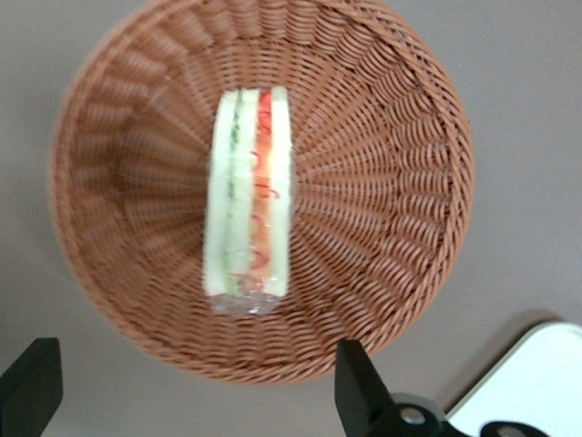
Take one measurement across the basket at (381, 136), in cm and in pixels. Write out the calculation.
True size ~ 28.9 cm
Edge pixels: (75, 270), (450, 82)
Size in the image = sqrt((450 - 75)**2 + (270 - 82)**2) = 419 px
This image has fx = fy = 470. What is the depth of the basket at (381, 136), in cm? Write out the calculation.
Depth = focal length * true size / size in the image = 470 * 28.9 / 419 = 32.4 cm
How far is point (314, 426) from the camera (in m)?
0.43
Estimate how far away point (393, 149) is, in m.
0.36
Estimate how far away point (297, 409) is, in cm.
42.3
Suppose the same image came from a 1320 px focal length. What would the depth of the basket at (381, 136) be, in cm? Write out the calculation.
Depth = focal length * true size / size in the image = 1320 * 28.9 / 419 = 91.0 cm
